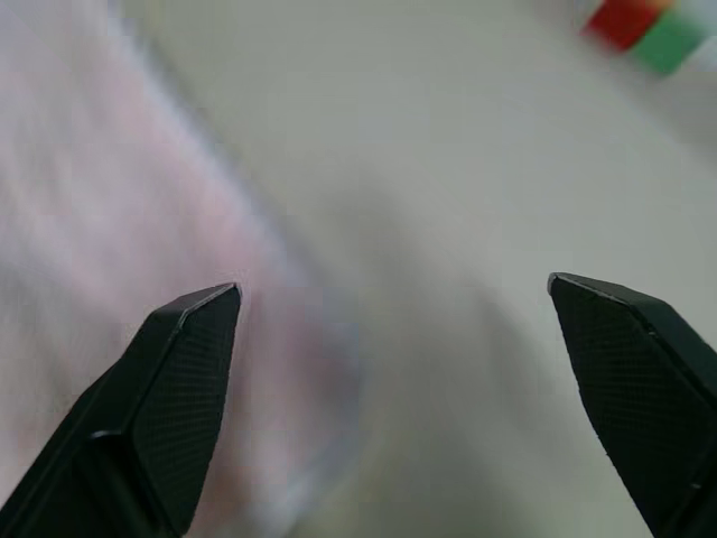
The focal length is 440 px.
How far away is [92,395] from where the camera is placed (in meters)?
0.062

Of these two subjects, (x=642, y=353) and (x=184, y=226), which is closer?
(x=642, y=353)

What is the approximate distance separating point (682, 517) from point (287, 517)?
0.255 ft

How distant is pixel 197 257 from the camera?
133mm

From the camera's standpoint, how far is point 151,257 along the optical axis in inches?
5.09

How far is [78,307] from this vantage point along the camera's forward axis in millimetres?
114

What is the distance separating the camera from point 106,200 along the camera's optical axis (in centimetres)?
13.6

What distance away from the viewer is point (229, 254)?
136 millimetres

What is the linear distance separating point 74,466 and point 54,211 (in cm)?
10.1

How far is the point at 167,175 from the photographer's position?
147mm

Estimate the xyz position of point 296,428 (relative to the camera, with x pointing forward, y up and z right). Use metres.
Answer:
(0.113, -0.041, -0.015)

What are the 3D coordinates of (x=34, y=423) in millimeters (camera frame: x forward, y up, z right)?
(96, -34, -70)

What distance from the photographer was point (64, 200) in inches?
5.18

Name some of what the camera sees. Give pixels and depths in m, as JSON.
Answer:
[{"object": "pink towel", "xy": [123, 224], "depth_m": 0.133}]

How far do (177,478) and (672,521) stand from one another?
72mm

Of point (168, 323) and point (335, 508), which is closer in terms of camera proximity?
point (168, 323)

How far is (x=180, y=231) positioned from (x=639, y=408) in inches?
4.87

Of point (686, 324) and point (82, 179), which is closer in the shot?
point (686, 324)
